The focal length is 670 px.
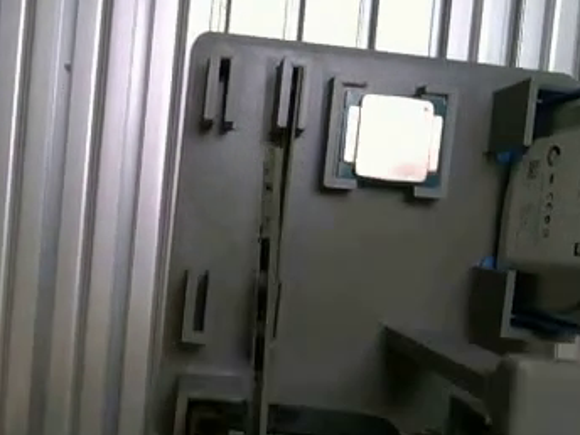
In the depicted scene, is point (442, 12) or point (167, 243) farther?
point (442, 12)

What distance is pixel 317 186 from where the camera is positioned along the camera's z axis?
0.355m

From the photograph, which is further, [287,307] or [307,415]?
[287,307]

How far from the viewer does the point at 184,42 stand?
0.355 metres

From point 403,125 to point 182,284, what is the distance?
13.9 cm

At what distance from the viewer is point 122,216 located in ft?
1.143

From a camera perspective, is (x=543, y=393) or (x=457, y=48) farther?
(x=457, y=48)

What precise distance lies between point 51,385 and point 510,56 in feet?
1.002

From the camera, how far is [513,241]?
352 millimetres

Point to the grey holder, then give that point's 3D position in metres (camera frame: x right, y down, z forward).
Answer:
[334, 309], at (0.023, 0.049, 0.355)

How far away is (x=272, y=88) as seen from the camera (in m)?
0.352

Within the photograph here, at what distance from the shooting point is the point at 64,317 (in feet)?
1.112

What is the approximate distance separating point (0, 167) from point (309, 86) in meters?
0.167

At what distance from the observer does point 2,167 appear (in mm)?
336

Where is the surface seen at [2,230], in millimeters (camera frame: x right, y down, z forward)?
(-152, 6, 335)

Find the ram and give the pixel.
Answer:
[262, 294]

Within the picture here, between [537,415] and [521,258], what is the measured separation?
0.128m

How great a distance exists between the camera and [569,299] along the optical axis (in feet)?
0.998

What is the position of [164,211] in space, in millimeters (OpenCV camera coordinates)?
(-67, -3, 351)
